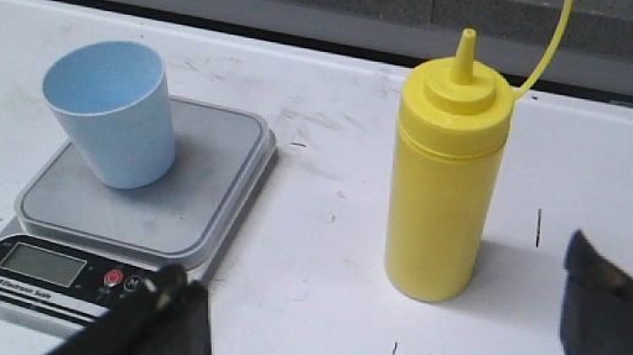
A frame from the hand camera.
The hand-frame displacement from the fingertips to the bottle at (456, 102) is 4.0 cm to the right, 2.1 cm down and 19.7 cm forward.
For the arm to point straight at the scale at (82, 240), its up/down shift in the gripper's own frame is 14.0 cm down.
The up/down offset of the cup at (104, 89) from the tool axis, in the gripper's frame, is 4.8 cm down.
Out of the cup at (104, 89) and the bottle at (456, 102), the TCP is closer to the bottle.
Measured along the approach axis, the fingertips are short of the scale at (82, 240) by 26.4 cm.
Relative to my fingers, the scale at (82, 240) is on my left.
